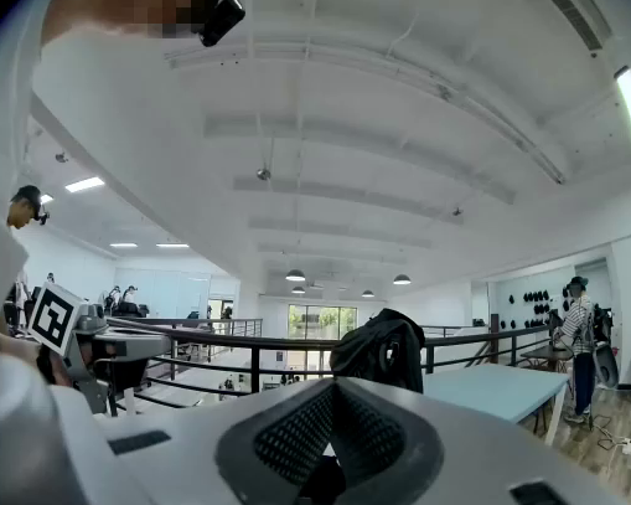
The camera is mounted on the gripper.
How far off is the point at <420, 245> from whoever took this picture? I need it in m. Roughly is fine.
5.35 m.
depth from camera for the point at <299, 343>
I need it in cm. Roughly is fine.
126 cm.
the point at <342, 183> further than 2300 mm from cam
Yes.
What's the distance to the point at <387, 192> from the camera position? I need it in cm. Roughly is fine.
383 cm.
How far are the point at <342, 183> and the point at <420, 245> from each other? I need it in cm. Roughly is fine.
338 cm.
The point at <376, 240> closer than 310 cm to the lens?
No.
